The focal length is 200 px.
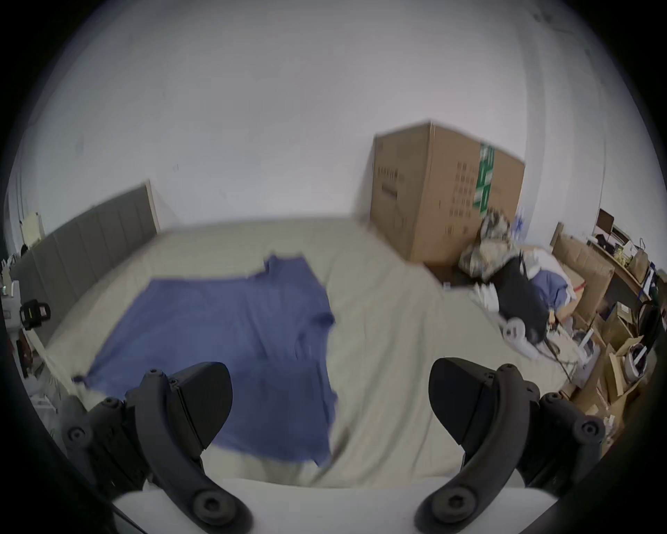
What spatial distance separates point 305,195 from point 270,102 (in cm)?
60.5

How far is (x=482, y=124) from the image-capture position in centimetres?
95.2

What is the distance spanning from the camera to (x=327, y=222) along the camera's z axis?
3.627ft

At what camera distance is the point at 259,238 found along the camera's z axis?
882 millimetres

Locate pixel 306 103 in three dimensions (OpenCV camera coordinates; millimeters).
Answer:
(-147, -905, 841)

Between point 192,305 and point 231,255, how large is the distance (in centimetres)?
31.1

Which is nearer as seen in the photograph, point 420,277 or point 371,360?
point 371,360

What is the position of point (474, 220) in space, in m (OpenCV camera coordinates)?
(0.577, -0.191, 0.666)

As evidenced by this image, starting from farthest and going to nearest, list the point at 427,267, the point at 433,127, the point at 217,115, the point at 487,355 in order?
1. the point at 217,115
2. the point at 427,267
3. the point at 433,127
4. the point at 487,355

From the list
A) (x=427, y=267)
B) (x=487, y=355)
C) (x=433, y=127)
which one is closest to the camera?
(x=487, y=355)

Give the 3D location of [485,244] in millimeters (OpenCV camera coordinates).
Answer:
(528, -80, 554)

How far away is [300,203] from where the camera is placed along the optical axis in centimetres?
114.4

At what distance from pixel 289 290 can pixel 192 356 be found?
1.030 ft

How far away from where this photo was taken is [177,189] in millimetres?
933

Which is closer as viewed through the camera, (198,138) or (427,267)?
(427,267)

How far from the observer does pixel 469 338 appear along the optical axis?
406 millimetres

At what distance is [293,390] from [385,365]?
0.188 m

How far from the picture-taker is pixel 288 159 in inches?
39.45

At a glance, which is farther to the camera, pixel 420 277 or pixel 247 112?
pixel 247 112

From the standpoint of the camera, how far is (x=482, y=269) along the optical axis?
55.8 cm

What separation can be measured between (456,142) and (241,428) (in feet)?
3.079

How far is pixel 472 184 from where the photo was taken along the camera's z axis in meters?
0.588

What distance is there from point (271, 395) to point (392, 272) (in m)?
0.532
